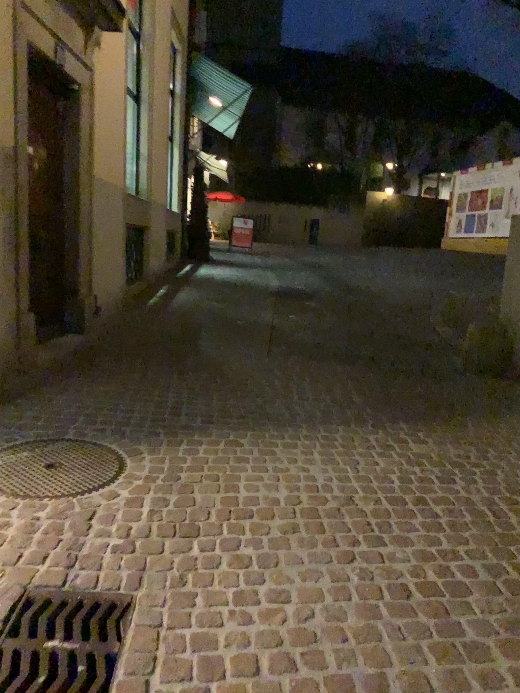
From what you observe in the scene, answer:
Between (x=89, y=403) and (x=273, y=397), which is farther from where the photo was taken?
(x=273, y=397)

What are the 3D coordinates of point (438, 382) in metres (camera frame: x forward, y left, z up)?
(4.64, -1.44, -0.34)

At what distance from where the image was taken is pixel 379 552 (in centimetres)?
231

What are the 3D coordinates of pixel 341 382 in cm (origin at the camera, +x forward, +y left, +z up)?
(450, -64, -33)

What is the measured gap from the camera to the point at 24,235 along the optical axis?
4102 mm

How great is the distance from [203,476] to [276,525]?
56cm

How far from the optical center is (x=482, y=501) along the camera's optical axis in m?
2.74

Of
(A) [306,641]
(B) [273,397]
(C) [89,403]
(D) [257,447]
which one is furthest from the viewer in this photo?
(B) [273,397]

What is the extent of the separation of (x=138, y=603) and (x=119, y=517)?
0.57 meters

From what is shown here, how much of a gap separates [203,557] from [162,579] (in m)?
0.19

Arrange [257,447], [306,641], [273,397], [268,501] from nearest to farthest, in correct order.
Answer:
[306,641]
[268,501]
[257,447]
[273,397]

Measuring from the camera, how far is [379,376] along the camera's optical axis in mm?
4703

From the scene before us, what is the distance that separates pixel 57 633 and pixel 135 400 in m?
2.12

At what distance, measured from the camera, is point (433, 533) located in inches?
96.8

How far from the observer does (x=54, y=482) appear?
9.09 ft

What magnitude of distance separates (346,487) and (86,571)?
1.28m

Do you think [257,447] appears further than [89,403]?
No

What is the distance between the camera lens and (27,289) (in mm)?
4340

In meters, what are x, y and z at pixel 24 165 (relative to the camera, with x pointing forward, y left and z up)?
(4.02, 1.63, 1.21)

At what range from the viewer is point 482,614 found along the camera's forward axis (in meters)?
1.97

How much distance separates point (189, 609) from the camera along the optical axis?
196 cm

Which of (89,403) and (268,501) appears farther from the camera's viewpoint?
(89,403)

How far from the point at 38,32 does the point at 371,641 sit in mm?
4609
